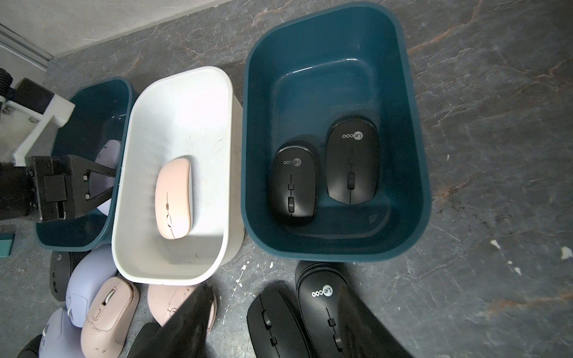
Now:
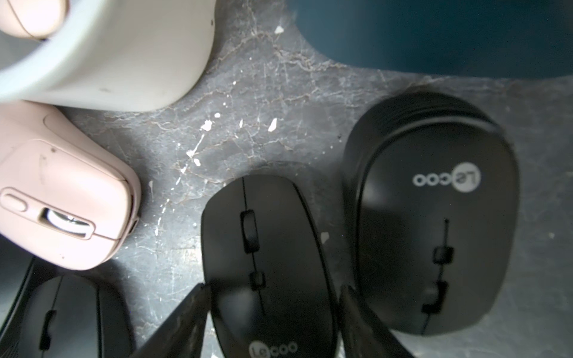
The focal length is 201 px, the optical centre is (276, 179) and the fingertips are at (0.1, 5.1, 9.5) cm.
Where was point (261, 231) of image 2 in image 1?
[270, 318]
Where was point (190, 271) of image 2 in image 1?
[240, 344]
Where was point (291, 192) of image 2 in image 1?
[280, 297]
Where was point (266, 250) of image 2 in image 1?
[274, 325]
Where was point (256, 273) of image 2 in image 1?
[272, 338]
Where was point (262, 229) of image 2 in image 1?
[271, 316]
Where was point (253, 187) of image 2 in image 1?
[265, 297]
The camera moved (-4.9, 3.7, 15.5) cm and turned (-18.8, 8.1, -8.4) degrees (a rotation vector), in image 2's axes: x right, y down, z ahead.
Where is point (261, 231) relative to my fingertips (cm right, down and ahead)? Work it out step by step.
Match in image 1: (270, 318)
Lens distortion: small, but non-square pixels can throw off triangulation
Depth: about 8.9 cm
Right of the camera: about -0.7 cm
Down from the camera: about 2.1 cm
From the fingertips = (right, down, depth) - fingertips = (-0.7, 2.1, 8.9) - (0.1, 5.1, 9.5) = (-0.8, -3.0, -0.6) cm
Between the fingers? no
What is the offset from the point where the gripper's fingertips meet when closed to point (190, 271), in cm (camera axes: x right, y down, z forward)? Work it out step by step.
Match in image 1: (240, 344)
Lens distortion: small, but non-square pixels can throw off triangulation
Depth: about 11.9 cm
Right of the camera: about -5.0 cm
Down from the camera: about 5.1 cm
From the fingertips = (right, down, depth) - fingertips = (-5.0, 5.1, 11.9) - (0.1, 5.1, 9.5) = (-5.1, 0.0, 2.4) cm
Between the fingers? no
